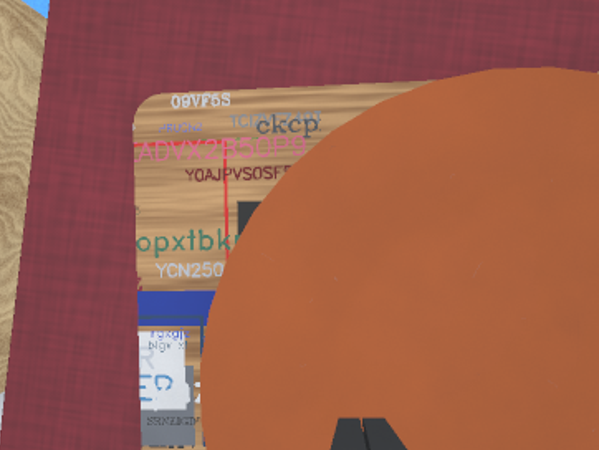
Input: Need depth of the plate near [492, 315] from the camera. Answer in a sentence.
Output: Looking through the camera, the plate near [492, 315] is about 14.9 cm away.
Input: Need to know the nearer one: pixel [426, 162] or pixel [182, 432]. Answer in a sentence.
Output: Of pixel [426, 162] and pixel [182, 432], the lower depth value goes to pixel [426, 162].
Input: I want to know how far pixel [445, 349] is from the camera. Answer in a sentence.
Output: Measured from the camera, pixel [445, 349] is 15.1 cm away.
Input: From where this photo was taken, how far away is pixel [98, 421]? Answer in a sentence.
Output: Judging by eye, pixel [98, 421] is 17.2 cm from the camera.
